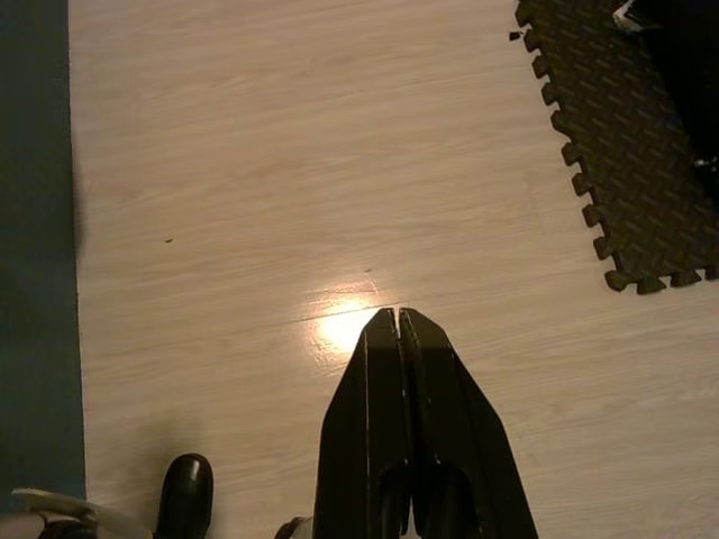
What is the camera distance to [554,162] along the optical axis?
749mm

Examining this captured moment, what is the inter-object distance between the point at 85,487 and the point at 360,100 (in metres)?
0.75

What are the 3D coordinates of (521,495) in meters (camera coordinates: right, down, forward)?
(0.024, 0.035, 0.068)

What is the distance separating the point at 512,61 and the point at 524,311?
1.468 ft

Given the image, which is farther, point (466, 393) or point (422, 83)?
point (422, 83)

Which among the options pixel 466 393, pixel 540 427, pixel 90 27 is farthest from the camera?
pixel 90 27

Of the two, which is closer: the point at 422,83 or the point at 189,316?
the point at 189,316

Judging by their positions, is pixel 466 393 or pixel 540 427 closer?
pixel 466 393

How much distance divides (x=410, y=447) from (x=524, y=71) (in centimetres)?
86.3

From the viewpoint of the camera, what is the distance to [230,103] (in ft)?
2.69

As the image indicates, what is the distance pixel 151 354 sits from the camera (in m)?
0.69

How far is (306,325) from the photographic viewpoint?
2.268 ft

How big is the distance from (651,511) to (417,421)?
754 mm

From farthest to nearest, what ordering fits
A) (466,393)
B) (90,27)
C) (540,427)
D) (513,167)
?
(90,27)
(513,167)
(540,427)
(466,393)

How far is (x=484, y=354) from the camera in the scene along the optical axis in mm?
679

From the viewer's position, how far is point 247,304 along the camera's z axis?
701 mm

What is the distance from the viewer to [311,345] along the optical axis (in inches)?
26.91

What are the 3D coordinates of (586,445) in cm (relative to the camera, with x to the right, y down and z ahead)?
(32.5, 26.2, 64.8)

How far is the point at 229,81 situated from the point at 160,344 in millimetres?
480

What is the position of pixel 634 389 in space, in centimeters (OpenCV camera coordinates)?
(40.1, 18.6, 66.2)

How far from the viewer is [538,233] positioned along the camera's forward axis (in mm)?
721

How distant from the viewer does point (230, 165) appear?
2.579 ft

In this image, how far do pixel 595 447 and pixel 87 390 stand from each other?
2.477 feet
